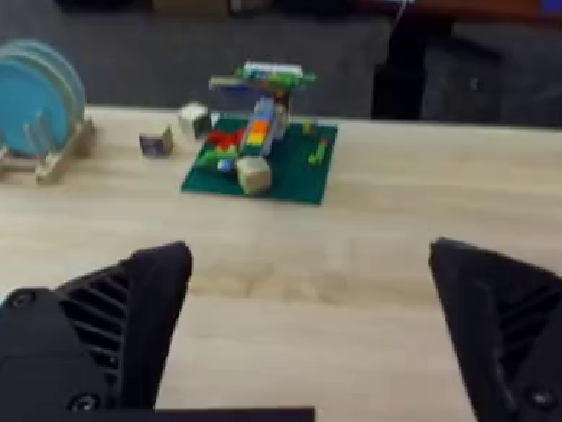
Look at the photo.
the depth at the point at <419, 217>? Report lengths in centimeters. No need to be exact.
56
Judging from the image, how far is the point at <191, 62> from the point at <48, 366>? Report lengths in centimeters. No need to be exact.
282
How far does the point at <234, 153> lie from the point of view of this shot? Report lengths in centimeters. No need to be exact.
60
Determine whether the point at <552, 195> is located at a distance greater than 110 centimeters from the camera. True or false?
false
